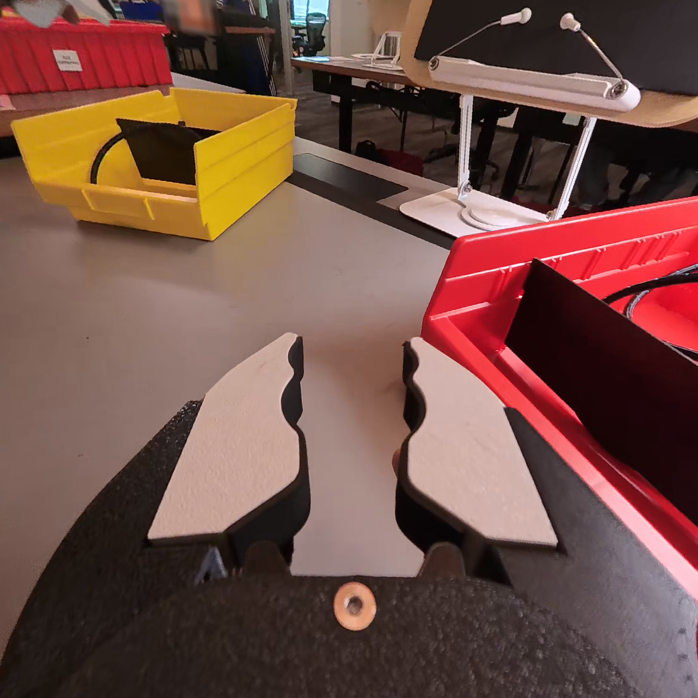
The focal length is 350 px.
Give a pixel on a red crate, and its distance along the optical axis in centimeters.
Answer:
[53,58], 70.9 centimeters

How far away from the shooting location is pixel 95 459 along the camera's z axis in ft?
0.693

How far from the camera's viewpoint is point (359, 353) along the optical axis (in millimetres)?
286

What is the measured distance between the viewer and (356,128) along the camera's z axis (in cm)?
397.4

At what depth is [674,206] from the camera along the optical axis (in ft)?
0.888

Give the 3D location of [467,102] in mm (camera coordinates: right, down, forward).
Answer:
(144, -295, 429)

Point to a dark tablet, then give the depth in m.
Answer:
(571, 4), 0.322 m

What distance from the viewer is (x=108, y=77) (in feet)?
2.565

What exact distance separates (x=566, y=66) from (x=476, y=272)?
10.39 inches

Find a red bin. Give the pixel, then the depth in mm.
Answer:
[472,305], 242 mm

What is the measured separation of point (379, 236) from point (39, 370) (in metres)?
0.359

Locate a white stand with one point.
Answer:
(472, 211)

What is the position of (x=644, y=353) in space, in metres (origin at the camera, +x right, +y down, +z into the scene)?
(0.158, 0.003, 0.183)

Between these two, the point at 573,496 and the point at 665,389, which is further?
the point at 665,389

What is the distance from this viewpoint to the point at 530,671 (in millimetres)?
42

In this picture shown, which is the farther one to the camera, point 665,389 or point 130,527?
point 665,389

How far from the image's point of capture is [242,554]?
2.51 inches

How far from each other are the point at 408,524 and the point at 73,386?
0.275 metres

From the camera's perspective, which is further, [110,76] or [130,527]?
[110,76]

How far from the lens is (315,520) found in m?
0.187
